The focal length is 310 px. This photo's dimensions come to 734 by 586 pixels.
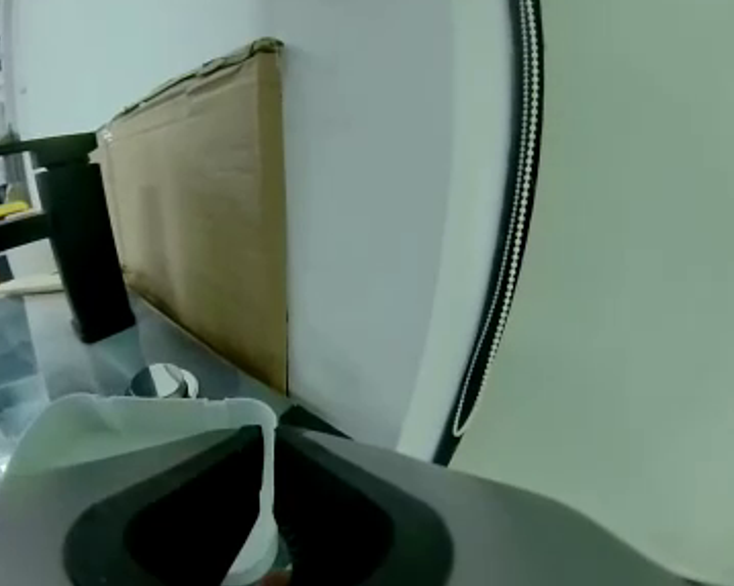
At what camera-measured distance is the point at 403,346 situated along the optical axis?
0.546 ft

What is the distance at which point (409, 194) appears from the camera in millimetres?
135

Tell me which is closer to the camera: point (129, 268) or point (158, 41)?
point (158, 41)

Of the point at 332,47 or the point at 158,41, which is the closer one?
the point at 332,47

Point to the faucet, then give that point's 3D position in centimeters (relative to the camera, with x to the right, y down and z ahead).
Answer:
(84, 252), at (-21.8, -2.9, 17.4)

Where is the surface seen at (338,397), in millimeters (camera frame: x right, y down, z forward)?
(-17, 71, 207)

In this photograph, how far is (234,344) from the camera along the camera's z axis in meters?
0.24

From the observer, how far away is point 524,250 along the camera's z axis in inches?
12.15

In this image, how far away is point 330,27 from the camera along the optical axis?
4.56 inches

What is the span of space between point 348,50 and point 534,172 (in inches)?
8.89

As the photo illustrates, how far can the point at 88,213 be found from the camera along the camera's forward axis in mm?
168

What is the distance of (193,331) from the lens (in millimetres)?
273

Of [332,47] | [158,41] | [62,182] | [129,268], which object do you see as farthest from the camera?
[129,268]

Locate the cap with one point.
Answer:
(160, 382)

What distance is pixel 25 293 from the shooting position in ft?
0.76

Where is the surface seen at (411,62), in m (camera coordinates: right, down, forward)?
(0.024, -0.092, 0.110)

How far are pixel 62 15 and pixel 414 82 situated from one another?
0.86 m

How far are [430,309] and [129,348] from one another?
230mm

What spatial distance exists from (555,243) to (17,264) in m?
1.36

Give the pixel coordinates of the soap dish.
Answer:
(117, 437)
